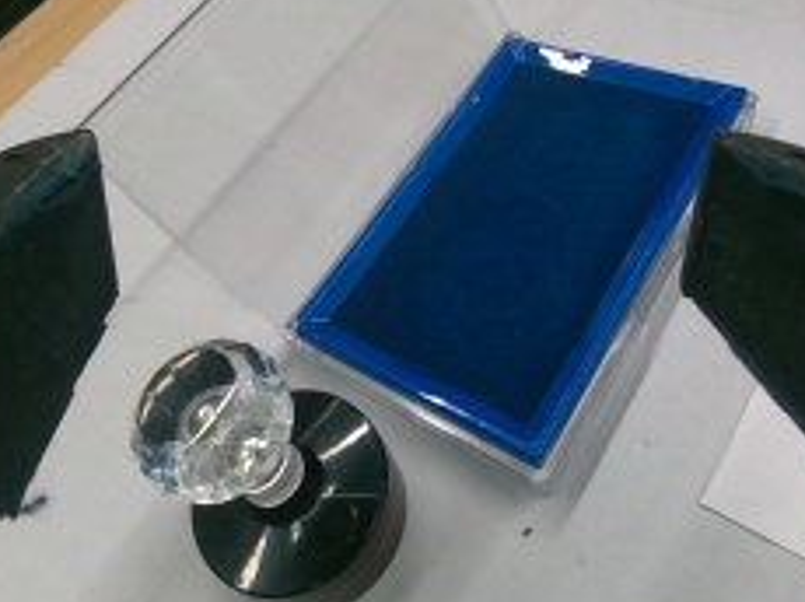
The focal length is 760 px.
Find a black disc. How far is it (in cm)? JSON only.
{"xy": [302, 554], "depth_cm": 17.8}
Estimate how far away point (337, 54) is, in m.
0.241
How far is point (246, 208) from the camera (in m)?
0.227
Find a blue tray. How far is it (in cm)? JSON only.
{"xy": [470, 302], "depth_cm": 21.5}
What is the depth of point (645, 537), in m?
0.180
